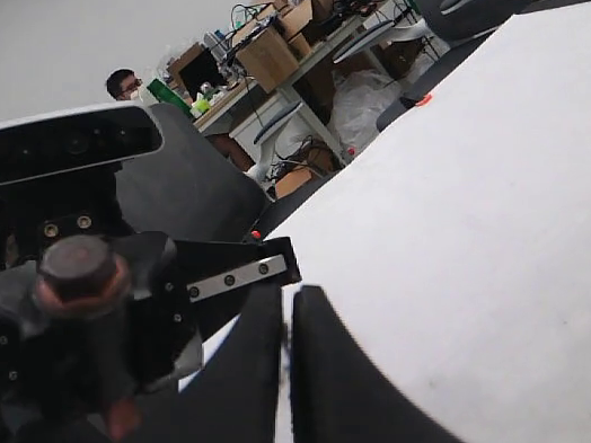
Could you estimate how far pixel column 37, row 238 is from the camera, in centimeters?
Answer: 21.7 cm
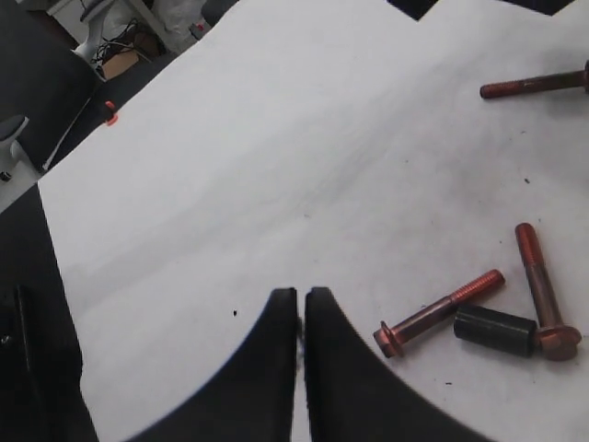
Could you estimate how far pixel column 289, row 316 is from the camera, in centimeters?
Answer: 9.9 cm
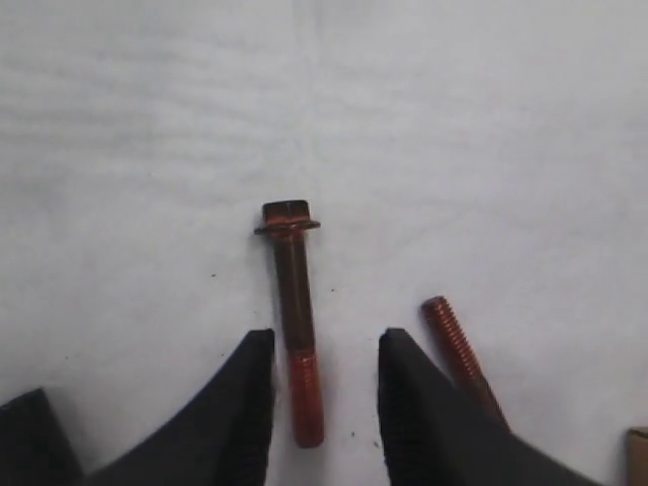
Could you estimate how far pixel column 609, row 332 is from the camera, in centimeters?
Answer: 18.8 cm
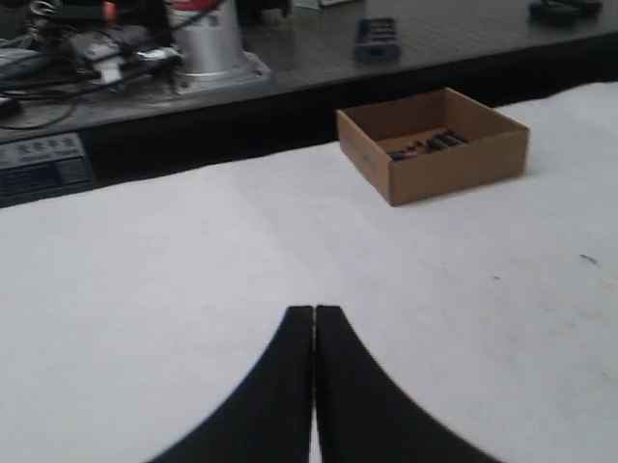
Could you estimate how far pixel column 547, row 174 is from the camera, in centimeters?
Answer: 49.6 cm
